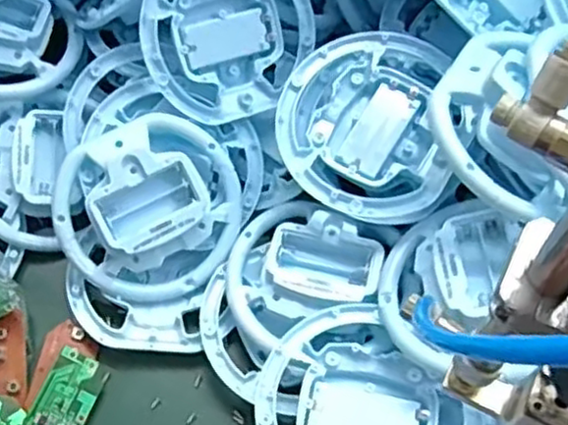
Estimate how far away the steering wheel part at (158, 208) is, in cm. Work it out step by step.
Opposite edges: (149, 113), (149, 304)
Actual span ≈ 10.8 cm
Span in pixels = 304 - 113 = 191 px
Focal length ≈ 700 px
Distance from the camera = focal length × actual span / span in pixels = 700 × 10.8 / 191 = 39.6 cm
